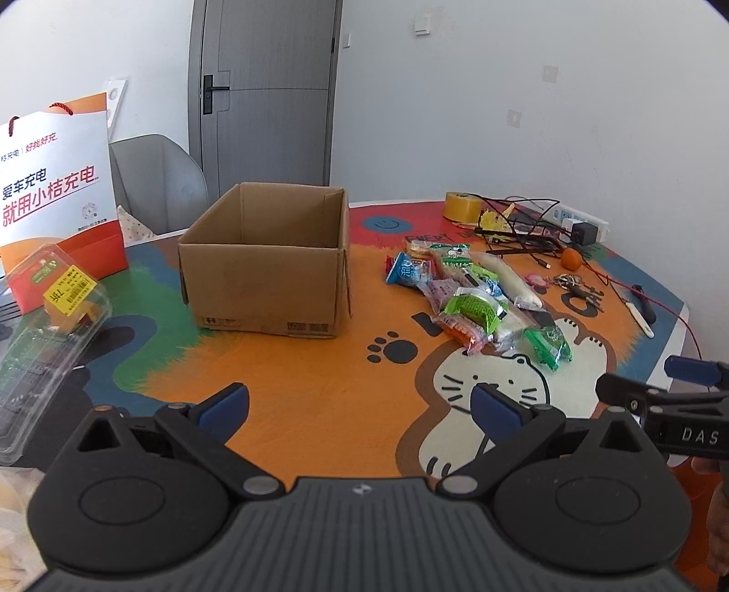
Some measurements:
camera range to the spot at (x=266, y=31): 137.6 cm.
camera range to the desk at (x=319, y=378): 29.0 cm.
pixel of the cardboard box: (x=266, y=260)
